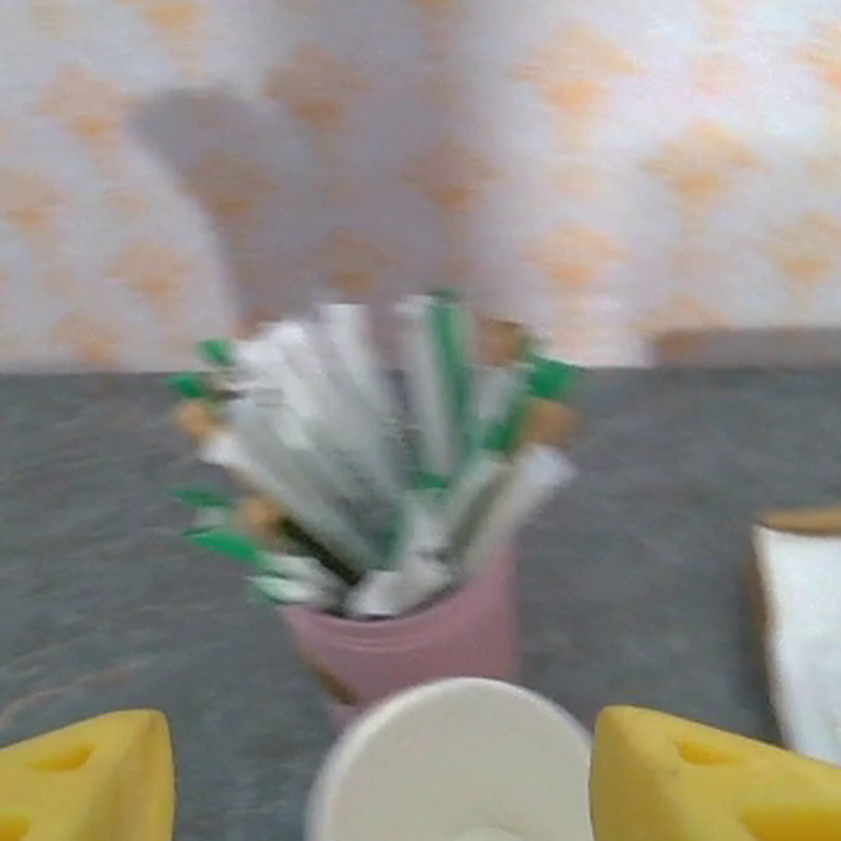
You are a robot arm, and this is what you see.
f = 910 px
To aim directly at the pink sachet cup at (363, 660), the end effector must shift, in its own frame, down.
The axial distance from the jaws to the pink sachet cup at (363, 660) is 0.225 meters.
